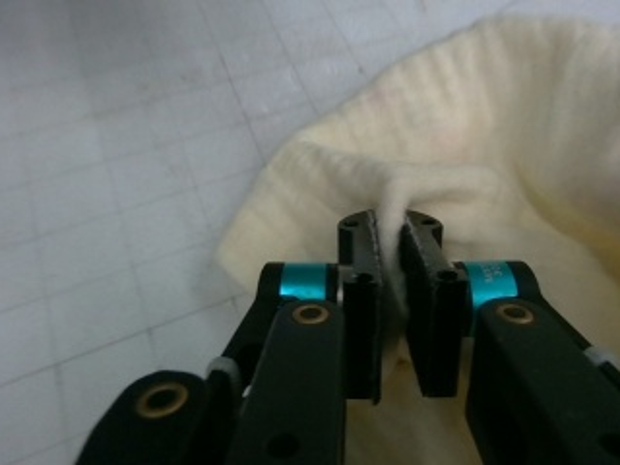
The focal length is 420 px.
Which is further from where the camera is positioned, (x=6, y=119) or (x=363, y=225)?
(x=6, y=119)

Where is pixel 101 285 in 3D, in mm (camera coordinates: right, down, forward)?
(-60, 15, 126)

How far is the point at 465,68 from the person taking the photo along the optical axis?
0.134 meters

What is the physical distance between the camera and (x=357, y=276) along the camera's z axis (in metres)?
0.077

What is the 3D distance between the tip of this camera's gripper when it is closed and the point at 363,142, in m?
0.039

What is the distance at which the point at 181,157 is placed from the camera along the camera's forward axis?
144 millimetres

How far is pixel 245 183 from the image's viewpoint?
5.43 inches

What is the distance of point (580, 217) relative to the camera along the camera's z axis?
0.118 meters

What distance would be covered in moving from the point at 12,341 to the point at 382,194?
0.350 feet

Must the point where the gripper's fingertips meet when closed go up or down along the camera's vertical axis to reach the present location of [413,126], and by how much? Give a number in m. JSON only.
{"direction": "up", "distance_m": 0.039}

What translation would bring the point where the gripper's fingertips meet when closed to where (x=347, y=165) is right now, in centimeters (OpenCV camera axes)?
(-0.7, -2.5, 0.7)

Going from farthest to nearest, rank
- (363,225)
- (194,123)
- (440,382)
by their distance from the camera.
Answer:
(194,123) → (363,225) → (440,382)

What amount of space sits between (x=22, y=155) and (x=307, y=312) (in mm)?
125

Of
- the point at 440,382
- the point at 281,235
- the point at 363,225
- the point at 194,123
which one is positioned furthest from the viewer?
the point at 194,123

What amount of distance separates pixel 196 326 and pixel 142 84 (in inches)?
3.64

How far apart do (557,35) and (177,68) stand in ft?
0.432

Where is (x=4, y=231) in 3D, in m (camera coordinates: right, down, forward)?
(-0.091, 0.000, 0.133)

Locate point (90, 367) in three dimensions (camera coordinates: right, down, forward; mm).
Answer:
(-58, 36, 116)

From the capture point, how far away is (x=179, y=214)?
135 millimetres

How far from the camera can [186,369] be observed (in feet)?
0.380

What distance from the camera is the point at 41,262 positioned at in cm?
12.9

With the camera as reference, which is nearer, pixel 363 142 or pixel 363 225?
pixel 363 225

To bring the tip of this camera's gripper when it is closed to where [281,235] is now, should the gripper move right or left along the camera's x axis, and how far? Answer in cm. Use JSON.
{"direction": "left", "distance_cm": 2.5}

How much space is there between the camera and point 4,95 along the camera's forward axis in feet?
0.507

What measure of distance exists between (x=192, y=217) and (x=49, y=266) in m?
0.042

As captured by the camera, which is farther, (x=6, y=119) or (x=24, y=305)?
(x=6, y=119)
